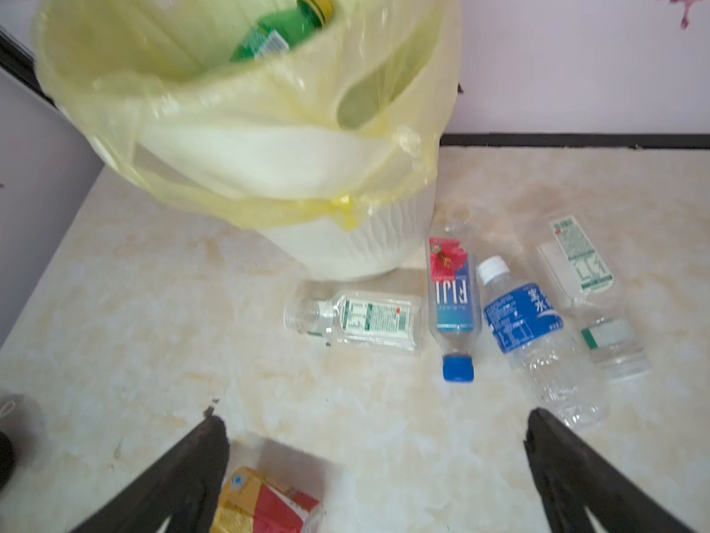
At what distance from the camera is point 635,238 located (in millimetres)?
336

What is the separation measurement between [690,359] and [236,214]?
1.423ft

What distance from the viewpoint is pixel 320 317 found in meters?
0.36

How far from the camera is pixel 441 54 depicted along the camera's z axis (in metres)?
0.17

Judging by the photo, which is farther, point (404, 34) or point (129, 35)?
point (129, 35)

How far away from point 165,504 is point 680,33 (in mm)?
539

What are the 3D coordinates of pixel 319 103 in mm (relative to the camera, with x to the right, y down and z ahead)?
(-16, -71, 141)

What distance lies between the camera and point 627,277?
0.33 m

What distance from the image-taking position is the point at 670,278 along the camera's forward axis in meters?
0.31

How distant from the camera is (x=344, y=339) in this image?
33.6 centimetres

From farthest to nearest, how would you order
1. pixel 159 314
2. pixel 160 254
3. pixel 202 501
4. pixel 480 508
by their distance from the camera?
pixel 160 254
pixel 159 314
pixel 480 508
pixel 202 501

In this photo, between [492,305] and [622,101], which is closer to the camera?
[492,305]

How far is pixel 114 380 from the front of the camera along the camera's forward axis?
1.489 ft

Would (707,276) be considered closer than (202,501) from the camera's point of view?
No

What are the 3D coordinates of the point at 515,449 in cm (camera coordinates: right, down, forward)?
(16.1, 17.0, 30.4)

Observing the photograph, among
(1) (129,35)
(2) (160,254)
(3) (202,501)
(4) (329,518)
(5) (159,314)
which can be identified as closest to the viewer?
(3) (202,501)

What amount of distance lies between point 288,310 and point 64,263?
45.9 cm

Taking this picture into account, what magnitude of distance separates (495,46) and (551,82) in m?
0.09

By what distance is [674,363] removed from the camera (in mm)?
291

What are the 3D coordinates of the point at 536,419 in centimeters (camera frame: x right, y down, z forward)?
(5.3, 4.2, 8.8)

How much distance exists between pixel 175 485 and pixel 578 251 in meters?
0.35

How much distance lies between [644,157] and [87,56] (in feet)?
1.86

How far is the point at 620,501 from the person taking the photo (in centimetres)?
5.9
